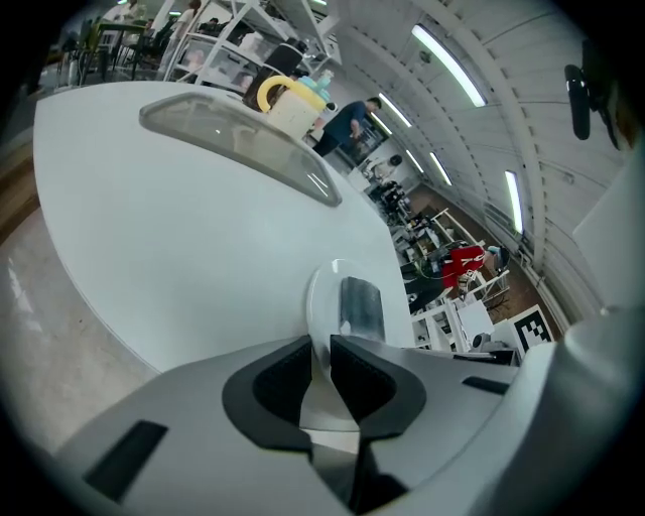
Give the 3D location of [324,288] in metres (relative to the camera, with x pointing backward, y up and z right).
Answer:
(-0.149, -0.029, 0.003)

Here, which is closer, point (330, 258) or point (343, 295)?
point (343, 295)

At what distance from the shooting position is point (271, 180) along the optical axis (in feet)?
0.630

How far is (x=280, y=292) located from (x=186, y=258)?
72mm

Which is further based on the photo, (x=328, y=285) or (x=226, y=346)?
(x=328, y=285)

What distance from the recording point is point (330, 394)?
93 mm

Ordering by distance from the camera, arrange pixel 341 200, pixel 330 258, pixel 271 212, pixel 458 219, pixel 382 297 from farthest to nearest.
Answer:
pixel 458 219, pixel 341 200, pixel 382 297, pixel 330 258, pixel 271 212

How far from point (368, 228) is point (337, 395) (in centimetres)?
35.0

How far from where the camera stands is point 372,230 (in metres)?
0.391

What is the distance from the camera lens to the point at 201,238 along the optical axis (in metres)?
0.094

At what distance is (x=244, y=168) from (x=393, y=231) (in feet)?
13.127

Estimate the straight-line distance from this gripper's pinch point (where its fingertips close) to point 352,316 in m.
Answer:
0.040

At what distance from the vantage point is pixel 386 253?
0.376 m

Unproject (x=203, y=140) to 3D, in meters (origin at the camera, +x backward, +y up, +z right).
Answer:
(-0.131, 0.147, -0.146)

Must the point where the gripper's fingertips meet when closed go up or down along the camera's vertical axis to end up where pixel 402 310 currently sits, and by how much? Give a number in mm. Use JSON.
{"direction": "down", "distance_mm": 46}

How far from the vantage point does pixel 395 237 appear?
3590 millimetres

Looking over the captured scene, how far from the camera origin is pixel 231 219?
12.0 cm

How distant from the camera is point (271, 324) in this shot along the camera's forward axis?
0.100 m

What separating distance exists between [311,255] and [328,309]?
62mm

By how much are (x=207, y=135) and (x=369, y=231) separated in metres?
0.366

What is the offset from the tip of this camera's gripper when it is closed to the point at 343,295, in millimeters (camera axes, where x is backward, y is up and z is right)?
(-43, 16, 15)

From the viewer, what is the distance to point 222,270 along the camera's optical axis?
0.095m

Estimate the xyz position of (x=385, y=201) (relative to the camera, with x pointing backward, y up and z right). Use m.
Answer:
(-4.489, 1.864, 2.067)

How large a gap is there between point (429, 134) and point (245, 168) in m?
5.281

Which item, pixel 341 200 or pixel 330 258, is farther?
pixel 341 200

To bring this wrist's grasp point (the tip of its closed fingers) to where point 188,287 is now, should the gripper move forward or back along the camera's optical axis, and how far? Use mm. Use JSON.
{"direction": "back", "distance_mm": 35}

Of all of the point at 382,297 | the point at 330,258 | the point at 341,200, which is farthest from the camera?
the point at 341,200
